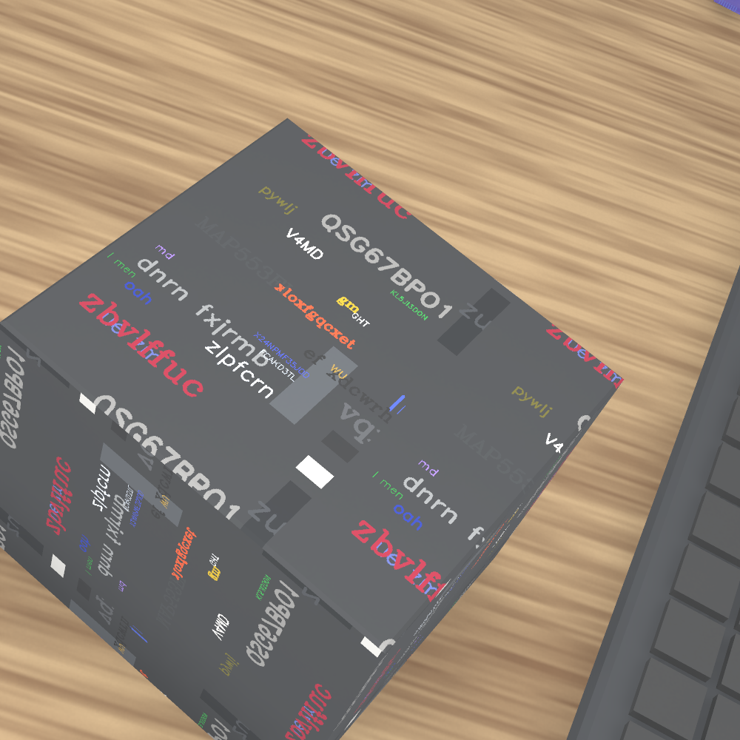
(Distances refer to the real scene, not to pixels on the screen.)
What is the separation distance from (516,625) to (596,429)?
2.85 inches

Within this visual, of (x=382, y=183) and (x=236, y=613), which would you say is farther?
(x=382, y=183)

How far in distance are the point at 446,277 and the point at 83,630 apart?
0.122 m

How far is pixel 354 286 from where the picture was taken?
29.8 cm

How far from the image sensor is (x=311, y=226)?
305mm

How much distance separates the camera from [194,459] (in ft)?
0.866

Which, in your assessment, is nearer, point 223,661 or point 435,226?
point 223,661

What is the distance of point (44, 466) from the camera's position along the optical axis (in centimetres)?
29.6

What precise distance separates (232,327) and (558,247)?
0.618 ft

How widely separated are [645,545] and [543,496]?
0.032 meters

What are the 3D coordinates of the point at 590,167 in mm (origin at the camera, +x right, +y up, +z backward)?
(75, 69, -473)

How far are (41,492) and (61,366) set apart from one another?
4.7 centimetres

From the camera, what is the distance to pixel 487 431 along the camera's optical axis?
286 mm

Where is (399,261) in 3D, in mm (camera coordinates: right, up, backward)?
(6, 24, -306)

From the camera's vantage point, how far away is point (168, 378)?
0.894 feet

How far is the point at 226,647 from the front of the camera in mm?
292

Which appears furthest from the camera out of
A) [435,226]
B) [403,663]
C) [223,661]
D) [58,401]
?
[435,226]

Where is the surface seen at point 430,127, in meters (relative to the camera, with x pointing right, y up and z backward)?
(0.020, 0.081, -0.463)

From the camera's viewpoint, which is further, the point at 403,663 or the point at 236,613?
the point at 403,663

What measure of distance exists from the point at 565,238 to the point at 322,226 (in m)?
0.162

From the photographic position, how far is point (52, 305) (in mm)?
275

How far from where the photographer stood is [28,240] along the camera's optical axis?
1.290 feet

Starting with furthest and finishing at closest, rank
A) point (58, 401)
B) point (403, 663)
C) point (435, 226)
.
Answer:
1. point (435, 226)
2. point (403, 663)
3. point (58, 401)
